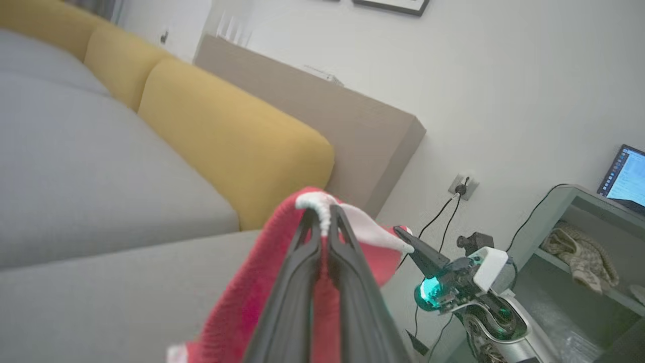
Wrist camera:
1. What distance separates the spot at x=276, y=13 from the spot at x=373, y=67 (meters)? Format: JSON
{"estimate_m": 0.77}
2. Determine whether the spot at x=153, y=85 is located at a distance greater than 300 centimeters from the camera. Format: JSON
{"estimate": false}
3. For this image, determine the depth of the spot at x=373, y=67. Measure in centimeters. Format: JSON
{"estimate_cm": 110}
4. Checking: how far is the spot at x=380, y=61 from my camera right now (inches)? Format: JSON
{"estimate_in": 42}
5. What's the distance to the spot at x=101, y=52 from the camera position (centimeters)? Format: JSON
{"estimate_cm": 146}
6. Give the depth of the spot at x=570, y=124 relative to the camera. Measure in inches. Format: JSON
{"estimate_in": 29}
